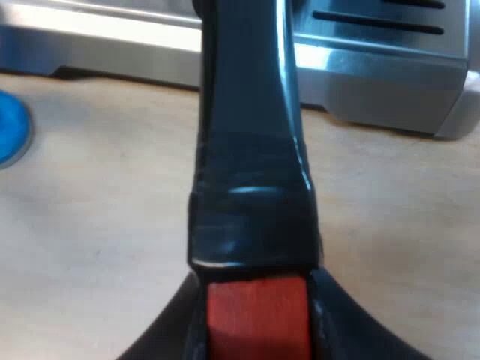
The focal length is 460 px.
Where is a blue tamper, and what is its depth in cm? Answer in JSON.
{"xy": [11, 127], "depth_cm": 26.9}
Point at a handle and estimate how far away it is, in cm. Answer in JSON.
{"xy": [251, 150], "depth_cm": 9.5}
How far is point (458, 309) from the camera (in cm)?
25.1
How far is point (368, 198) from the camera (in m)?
0.270
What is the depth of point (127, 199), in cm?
27.2
